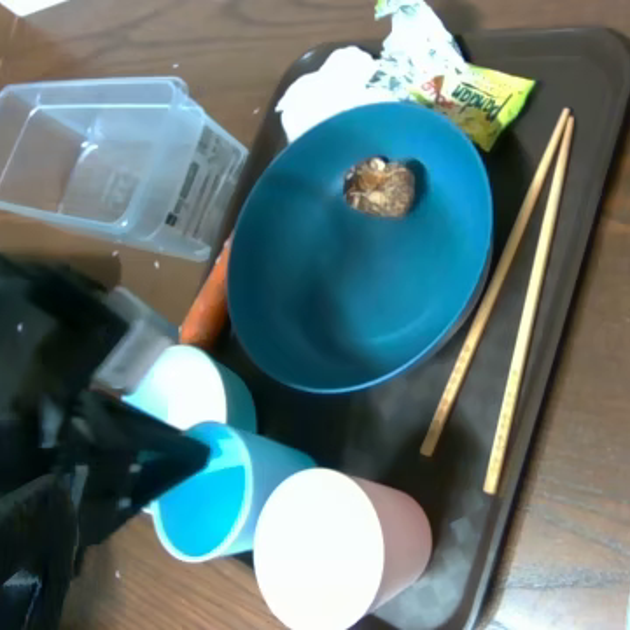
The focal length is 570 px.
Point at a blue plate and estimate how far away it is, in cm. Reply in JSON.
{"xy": [352, 282], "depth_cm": 41.4}
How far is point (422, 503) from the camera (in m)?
0.344
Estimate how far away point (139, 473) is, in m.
0.310
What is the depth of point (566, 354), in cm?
33.0
